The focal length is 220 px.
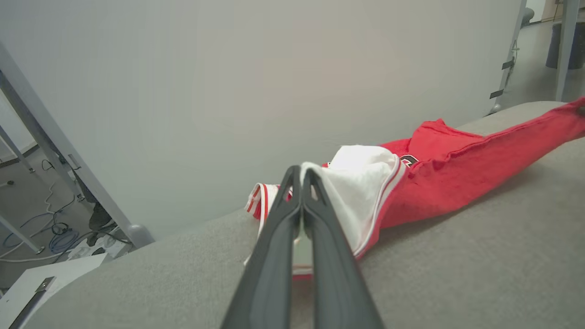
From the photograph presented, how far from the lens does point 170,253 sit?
304 millimetres

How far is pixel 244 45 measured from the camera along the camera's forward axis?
0.443 m

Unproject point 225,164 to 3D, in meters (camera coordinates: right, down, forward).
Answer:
(-0.165, 0.017, 0.550)

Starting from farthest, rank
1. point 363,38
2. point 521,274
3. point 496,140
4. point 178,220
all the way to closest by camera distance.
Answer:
point 178,220
point 363,38
point 496,140
point 521,274

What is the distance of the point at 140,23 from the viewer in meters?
0.377

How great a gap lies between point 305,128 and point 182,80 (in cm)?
29.4

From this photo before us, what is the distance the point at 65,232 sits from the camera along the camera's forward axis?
0.983m

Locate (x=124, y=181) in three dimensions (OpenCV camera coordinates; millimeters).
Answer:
(-383, 55, 498)

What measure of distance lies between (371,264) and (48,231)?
1501mm

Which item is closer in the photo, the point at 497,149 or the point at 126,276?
the point at 497,149

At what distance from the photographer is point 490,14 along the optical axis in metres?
0.581

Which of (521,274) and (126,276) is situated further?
(126,276)

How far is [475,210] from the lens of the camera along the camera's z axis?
0.865ft

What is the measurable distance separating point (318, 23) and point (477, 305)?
509 millimetres

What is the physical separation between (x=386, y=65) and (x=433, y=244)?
466 mm

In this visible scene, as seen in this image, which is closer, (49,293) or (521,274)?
(521,274)

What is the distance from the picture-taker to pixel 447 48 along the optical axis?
1.934 feet

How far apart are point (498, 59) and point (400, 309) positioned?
851mm

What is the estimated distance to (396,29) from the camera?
52.1 cm

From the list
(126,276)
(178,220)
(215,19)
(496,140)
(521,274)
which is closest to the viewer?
(521,274)

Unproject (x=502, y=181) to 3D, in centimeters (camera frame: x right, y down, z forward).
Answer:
(26.2, 2.9, 26.8)

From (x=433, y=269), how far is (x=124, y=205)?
62.7cm

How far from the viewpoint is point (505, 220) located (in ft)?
0.800
